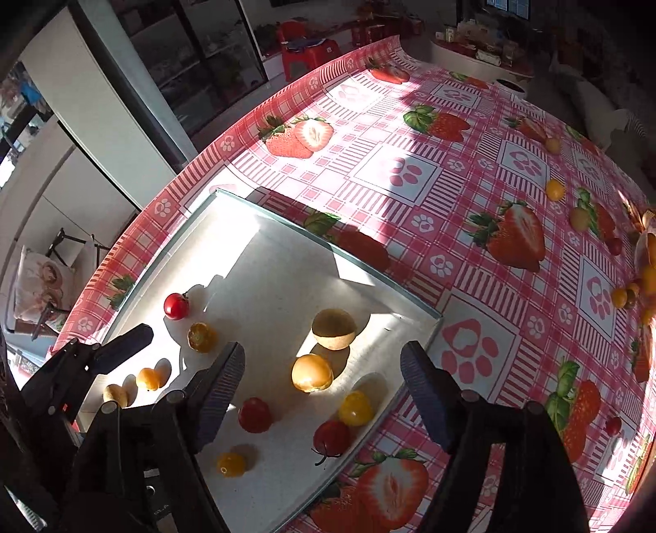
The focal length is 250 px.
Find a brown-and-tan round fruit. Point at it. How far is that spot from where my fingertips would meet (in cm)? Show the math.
Where the fingertips would meet: at (323, 349), depth ~ 12.9 cm
Brown-and-tan round fruit: at (333, 329), depth ~ 15.1 cm
Ahead = object depth - fingertip depth = 15.1 - 12.9 = 2.2 cm
Right of the fingertips ~ 0.6 cm
Down from the fingertips ~ -0.7 cm
Straight-line distance = sqrt(ahead**2 + right**2 + down**2) = sqrt(2.2**2 + 0.6**2 + (-0.7)**2) = 2.4 cm
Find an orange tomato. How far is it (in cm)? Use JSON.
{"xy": [312, 372], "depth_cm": 14.0}
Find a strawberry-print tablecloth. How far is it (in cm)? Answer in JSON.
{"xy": [410, 172], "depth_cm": 22.0}
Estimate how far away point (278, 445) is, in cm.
14.1
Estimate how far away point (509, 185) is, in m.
0.195
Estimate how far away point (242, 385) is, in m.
0.161
